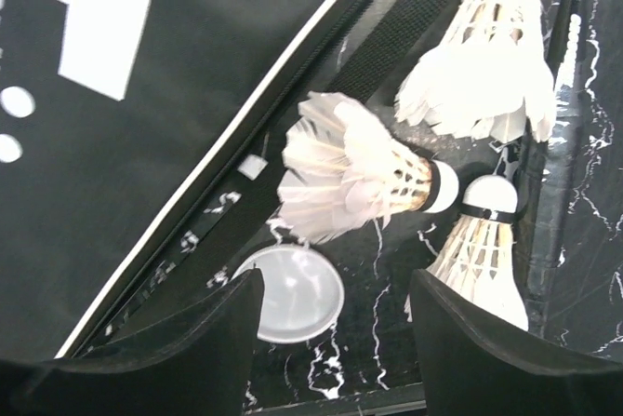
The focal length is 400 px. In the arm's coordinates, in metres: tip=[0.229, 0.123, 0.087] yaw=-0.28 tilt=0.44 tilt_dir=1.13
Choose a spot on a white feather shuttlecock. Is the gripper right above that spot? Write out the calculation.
White feather shuttlecock: at (471, 265)
Going straight down, the gripper lands at: (330, 234)
Error right in the picture ≈ 0.070 m
Error up in the picture ≈ -0.019 m
Picture right, in the arm's axes = (cos(yaw), sin(yaw)) = (cos(-0.28), sin(-0.28)) = (0.961, -0.276)
Picture up, in the arm's axes = (-sin(yaw), cos(yaw)) = (0.276, 0.961)
Move = error right × picture right + error up × picture up = 0.070 × (0.961, -0.276) + (-0.019) × (0.276, 0.961) = (0.062, -0.038) m
New position = tip + move = (0.229, 0.123) + (0.062, -0.038) = (0.291, 0.085) m
Length of the move = √(0.062² + (-0.038)²) = 0.073 m
Lined up (within 0.02 m)? 0.073 ≥ 0.02, so no
